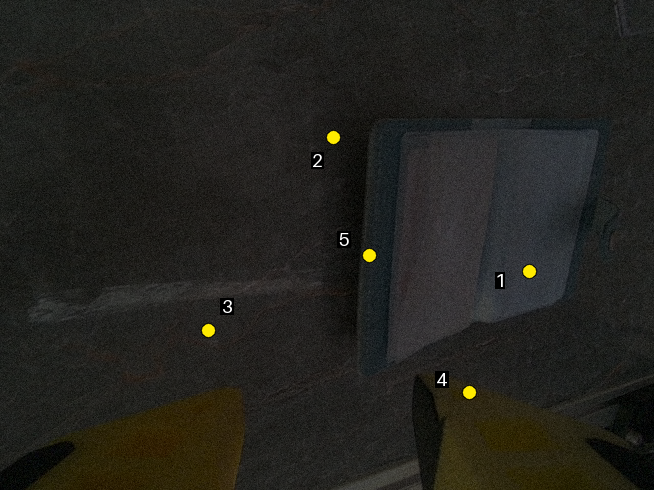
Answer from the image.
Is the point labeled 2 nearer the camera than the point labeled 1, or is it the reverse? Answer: The point labeled 2.
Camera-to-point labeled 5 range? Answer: ~14.9cm.
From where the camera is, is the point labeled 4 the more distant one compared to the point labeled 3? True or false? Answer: False.
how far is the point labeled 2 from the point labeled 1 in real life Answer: ~13.1cm.
